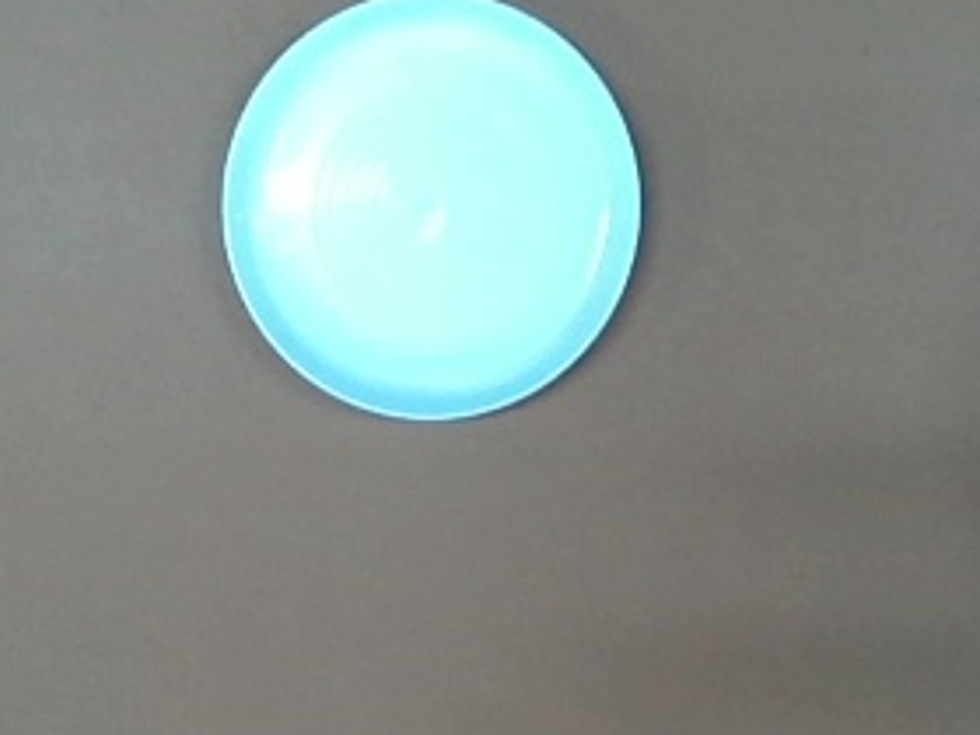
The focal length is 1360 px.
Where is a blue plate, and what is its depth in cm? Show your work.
Location: (432, 169)
Opposite edges: (225, 206), (638, 206)
Apparent span = 638 − 225 = 413 px
Actual span ≈ 18.4 cm
Distance from the camera = focal length × actual span / apparent span = 1360 × 18.4 / 413 = 60.6 cm
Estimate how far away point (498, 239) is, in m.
0.61
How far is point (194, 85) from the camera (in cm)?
61.2
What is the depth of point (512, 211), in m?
0.61
